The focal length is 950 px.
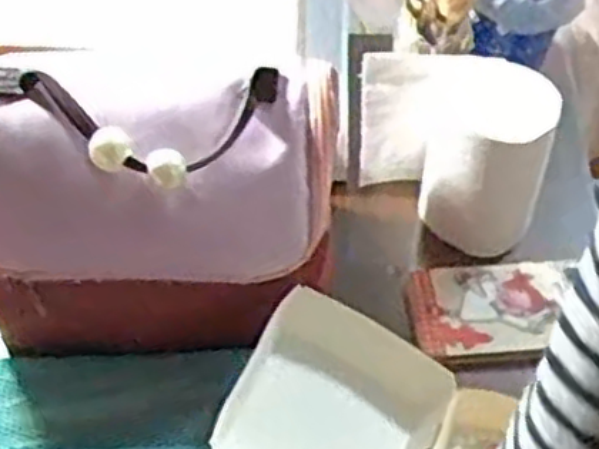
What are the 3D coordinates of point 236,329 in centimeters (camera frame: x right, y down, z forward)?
(-4.1, 6.9, 61.8)

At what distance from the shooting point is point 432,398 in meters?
0.597

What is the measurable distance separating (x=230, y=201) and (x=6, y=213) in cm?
12.7

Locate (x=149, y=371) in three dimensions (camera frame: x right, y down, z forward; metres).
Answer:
(-0.100, 0.098, 0.625)

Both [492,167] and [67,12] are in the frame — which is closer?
[492,167]

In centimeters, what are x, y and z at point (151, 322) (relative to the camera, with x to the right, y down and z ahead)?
(-9.6, 6.4, 61.3)

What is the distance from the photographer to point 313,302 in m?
0.590

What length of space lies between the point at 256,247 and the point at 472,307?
0.182 meters

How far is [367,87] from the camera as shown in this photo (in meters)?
0.683

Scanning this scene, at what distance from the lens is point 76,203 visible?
532mm

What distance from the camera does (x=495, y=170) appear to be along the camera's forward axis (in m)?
0.651

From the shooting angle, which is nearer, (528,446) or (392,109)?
(528,446)

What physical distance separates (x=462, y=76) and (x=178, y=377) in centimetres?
29.5

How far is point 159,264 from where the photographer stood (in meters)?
0.558

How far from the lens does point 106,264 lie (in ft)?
1.810

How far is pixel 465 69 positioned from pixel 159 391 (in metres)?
0.314

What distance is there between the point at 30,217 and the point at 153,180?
0.072 m

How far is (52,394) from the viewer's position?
61.2 cm

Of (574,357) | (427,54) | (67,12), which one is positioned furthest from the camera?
(67,12)

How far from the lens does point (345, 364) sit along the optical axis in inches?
23.37

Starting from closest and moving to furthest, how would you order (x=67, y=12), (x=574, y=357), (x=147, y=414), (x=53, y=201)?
(x=574, y=357) < (x=53, y=201) < (x=147, y=414) < (x=67, y=12)

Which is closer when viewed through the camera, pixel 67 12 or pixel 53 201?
pixel 53 201

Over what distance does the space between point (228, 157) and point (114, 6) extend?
0.454 metres
